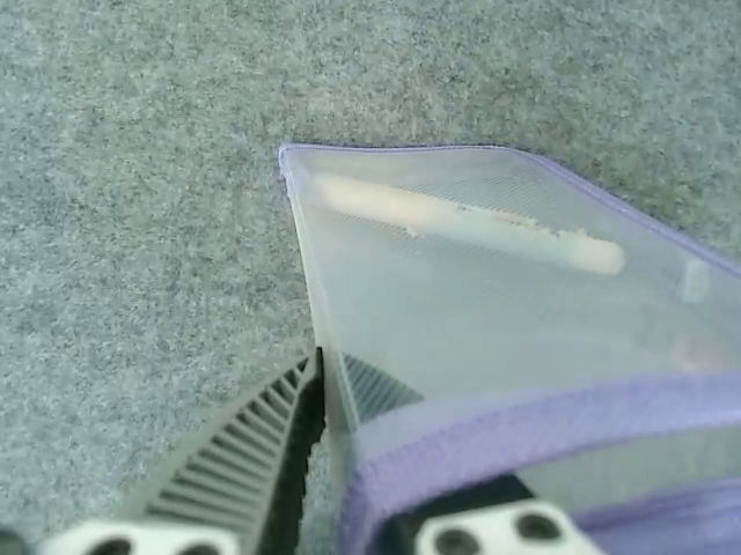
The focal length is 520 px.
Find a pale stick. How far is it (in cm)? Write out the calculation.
Position in the image: (463, 222)
Edge pixels: (317, 193), (626, 259)
Apparent size = √((626 − 317)² + (259 − 193)²) = 316 px
Actual size ≈ 14.9 cm
Depth = focal length × actual size ÷ apparent size = 520 × 14.9 ÷ 316 = 24.5 cm
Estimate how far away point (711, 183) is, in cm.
28.9
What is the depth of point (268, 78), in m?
0.266
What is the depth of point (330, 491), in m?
0.259
